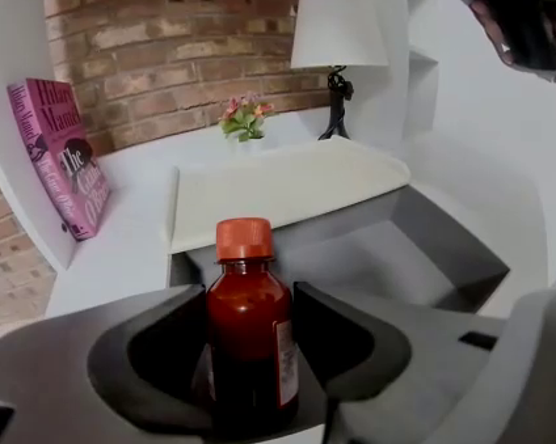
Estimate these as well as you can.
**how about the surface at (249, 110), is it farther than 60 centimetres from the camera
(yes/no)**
no

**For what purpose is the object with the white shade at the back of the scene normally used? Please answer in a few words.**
Providing light in a room.

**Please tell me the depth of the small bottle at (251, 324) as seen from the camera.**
about 8.8 centimetres

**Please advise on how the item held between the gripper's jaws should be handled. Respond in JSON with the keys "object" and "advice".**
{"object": "bottle with a red cap", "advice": "Keep it upright, grip it firmly but gently around the body, and avoid squeezing or dropping it."}

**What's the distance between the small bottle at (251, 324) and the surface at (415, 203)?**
about 19.8 centimetres

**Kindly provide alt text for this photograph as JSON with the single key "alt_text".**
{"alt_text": "A gripper holds a bottle in front of a grey open container with a pale board resting on it, with a pink book, flowers, a lamp and a brick wall behind."}

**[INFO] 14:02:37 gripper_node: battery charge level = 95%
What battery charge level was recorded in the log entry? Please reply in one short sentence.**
The recorded battery charge level was 95%.

